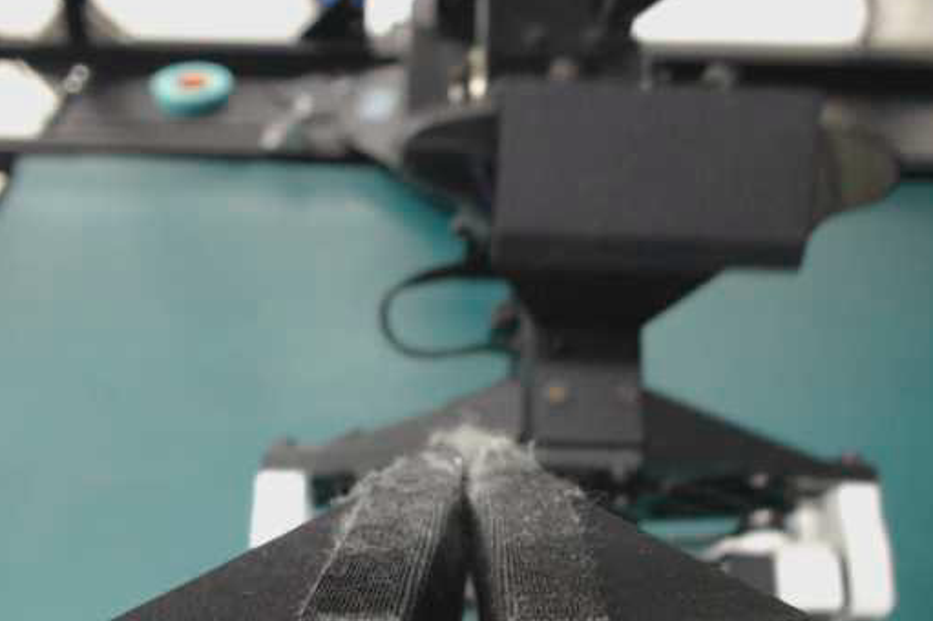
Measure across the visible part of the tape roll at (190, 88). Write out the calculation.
Actual size ~ 6.0 cm
Edge pixels: (148, 89), (232, 89)
Size in the image = 232 - 148 = 84 px
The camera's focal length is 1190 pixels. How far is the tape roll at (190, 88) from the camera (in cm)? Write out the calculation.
Depth = focal length * actual size / size in the image = 1190 * 6.0 / 84 = 85.0 cm
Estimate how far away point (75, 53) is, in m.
0.88
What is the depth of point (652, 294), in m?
0.23
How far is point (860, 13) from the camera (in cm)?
94.0
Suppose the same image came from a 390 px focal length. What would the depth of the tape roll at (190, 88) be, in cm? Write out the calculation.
Depth = focal length * actual size / size in the image = 390 * 6.0 / 84 = 27.9 cm
